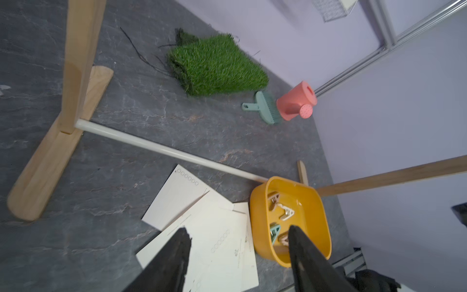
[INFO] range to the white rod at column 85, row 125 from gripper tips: 0.259 m
